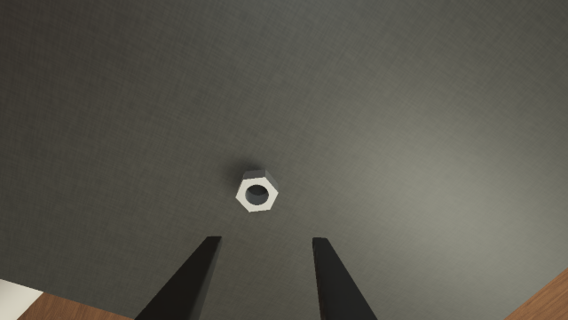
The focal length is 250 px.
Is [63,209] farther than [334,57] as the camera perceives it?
Yes

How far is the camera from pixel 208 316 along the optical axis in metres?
0.29

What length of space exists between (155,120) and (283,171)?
4.54 inches

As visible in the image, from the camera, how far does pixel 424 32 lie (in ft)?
0.62

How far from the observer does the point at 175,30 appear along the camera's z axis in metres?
0.18

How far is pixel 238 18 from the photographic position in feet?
0.59

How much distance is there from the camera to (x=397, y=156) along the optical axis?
0.23 metres

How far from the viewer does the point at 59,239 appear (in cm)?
24.6

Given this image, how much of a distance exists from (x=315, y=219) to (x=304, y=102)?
4.52 inches

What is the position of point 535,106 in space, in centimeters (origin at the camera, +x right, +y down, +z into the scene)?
(21.4, -4.6, 21.3)

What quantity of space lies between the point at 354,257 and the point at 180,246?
0.598 feet

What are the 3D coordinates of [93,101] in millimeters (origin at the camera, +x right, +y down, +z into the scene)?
(-151, -46, 198)

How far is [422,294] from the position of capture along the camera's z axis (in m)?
0.29

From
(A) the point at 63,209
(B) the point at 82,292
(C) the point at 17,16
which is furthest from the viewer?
(B) the point at 82,292

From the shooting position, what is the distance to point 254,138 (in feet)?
0.70

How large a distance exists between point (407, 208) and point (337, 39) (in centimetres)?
17.1

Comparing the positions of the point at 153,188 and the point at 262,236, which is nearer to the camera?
the point at 153,188

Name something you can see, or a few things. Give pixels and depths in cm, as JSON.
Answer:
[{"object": "nut", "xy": [254, 199], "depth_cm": 22.8}]
